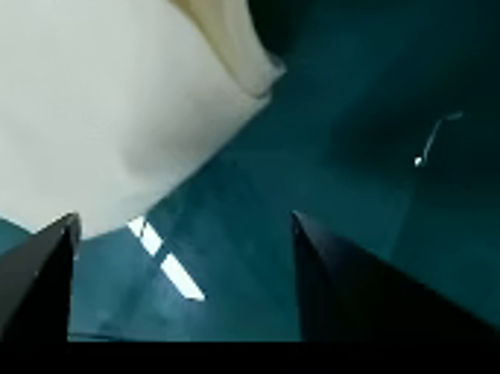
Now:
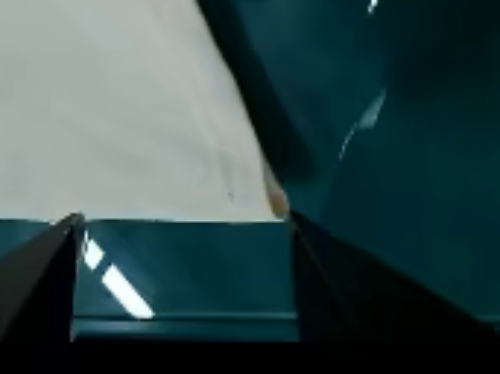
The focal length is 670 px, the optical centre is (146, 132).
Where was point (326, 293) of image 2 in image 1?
on the gripper
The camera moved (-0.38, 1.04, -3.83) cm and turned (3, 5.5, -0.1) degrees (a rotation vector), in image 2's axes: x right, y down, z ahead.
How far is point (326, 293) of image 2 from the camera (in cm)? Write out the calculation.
In image 1: it moves with the camera, so can't triangulate
Depth ≈ 13.2 cm
